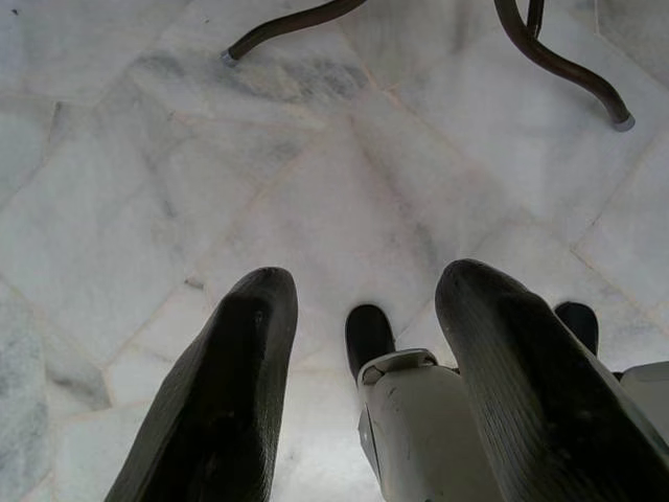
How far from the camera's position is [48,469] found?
66.8 centimetres

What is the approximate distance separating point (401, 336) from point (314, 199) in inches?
10.15

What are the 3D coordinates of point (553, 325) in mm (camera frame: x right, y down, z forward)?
(36, 13, 69)

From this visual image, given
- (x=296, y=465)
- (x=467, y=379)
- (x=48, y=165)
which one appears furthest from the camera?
(x=48, y=165)

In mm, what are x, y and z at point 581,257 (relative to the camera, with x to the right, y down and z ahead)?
(385, 14, 663)

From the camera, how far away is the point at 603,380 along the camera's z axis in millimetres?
62

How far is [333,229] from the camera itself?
684 millimetres

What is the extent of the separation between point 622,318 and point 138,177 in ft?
2.653

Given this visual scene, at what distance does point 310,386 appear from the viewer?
2.157 feet

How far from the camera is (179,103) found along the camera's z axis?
28.55 inches

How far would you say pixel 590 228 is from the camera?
0.668 metres

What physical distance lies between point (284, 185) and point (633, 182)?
1.835ft

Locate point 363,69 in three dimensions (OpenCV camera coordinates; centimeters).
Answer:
(4.5, -30.0, 71.2)

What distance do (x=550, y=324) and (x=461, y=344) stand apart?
0.023 metres

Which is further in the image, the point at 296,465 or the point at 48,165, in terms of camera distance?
the point at 48,165

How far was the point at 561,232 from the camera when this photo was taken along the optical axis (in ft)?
2.195

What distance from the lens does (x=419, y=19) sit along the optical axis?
0.717 metres

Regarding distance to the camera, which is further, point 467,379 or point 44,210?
point 44,210

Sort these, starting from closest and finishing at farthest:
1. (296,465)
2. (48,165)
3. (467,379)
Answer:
(467,379) < (296,465) < (48,165)

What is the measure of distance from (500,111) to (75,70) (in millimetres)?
739

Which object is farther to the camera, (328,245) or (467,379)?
(328,245)

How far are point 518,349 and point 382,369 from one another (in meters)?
0.319

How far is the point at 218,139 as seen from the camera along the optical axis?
2.335ft
